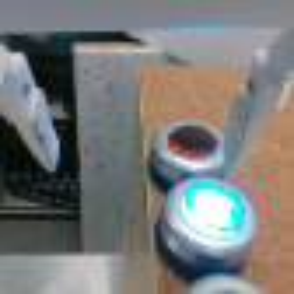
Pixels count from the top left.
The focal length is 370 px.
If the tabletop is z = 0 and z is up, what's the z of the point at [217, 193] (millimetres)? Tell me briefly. Relative to the tabletop, the height of the point at [217, 193] is 44 millimeters.
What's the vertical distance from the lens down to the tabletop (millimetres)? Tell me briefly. The camera is 231 millimeters above the tabletop.
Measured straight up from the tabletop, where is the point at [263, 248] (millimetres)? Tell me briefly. Measured up from the tabletop, the point at [263, 248] is at 0 millimeters.
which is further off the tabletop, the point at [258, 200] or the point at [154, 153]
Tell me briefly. The one that's higher is the point at [154, 153].
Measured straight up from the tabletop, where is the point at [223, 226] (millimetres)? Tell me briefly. The point at [223, 226] is 42 millimeters above the tabletop.
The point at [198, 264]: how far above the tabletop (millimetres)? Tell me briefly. The point at [198, 264] is 22 millimeters above the tabletop.
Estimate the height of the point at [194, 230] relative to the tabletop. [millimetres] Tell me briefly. Relative to the tabletop, the height of the point at [194, 230] is 40 millimeters.
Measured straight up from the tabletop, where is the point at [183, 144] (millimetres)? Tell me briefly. The point at [183, 144] is 39 millimeters above the tabletop.
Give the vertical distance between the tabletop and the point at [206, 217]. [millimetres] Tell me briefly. The point at [206, 217] is 43 millimeters above the tabletop.
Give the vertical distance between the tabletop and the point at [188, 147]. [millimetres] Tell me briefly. Relative to the tabletop, the height of the point at [188, 147] is 39 millimeters.
